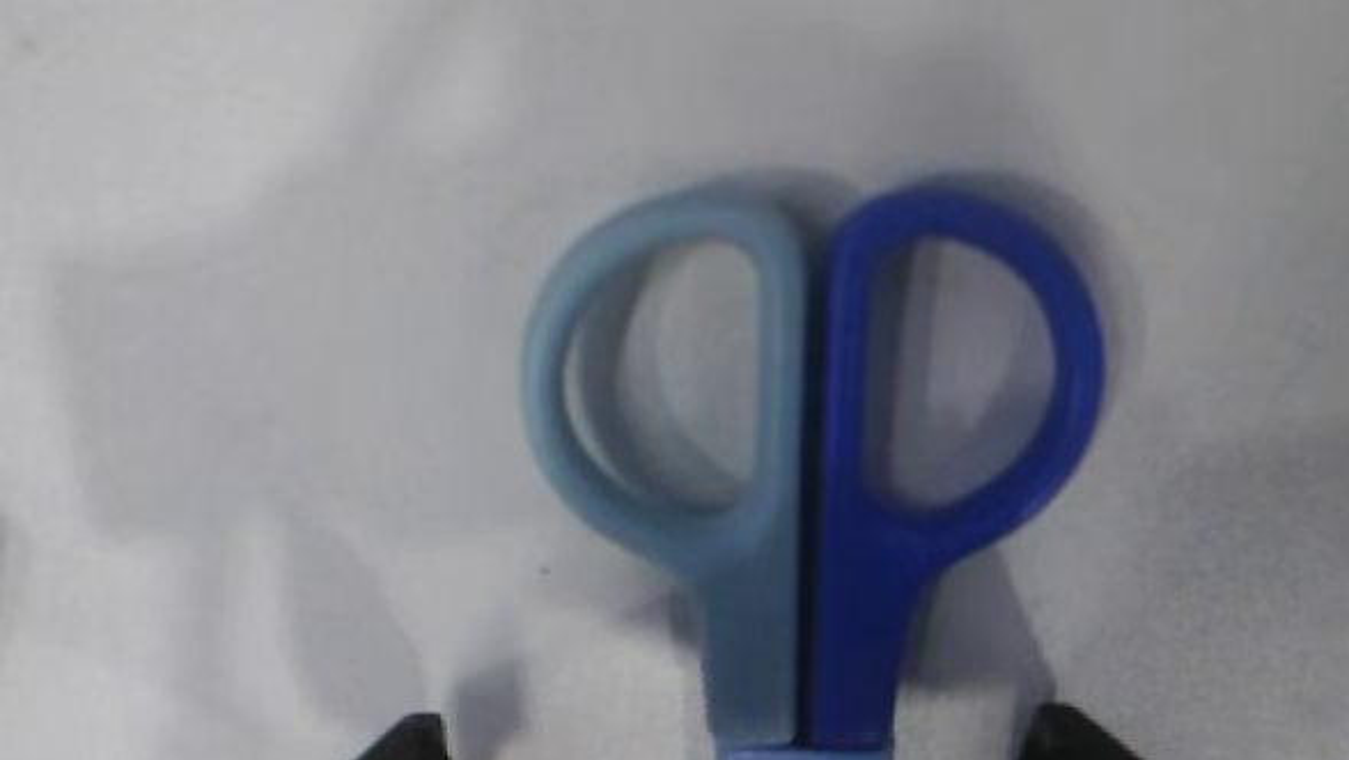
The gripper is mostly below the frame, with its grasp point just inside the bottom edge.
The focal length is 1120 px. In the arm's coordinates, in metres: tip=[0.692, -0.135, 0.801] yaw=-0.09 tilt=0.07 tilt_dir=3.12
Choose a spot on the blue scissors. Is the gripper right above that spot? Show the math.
Blue scissors: pixel (804, 621)
Going straight down, the gripper lands at: (728, 741)
Offset right in the image ≈ 0.008 m
Offset up in the image ≈ 0.017 m
Image right, in the arm's axes = (cos(yaw), sin(yaw)) = (cos(-0.09), sin(-0.09)) = (0.996, -0.090)
Image up, in the arm's axes = (-sin(yaw), cos(yaw)) = (0.090, 0.996)
Move = offset right × image right + offset up × image up = 0.008 × (0.996, -0.090) + 0.017 × (0.090, 0.996) = (0.009, 0.016) m
Target = tip + move = (0.692, -0.135) + (0.009, 0.016) = (0.701, -0.119) m
Distance to move = √(0.009² + 0.016²) = 0.018 m
Lined up (within 0.02 m)? 0.018 < 0.02, so yes
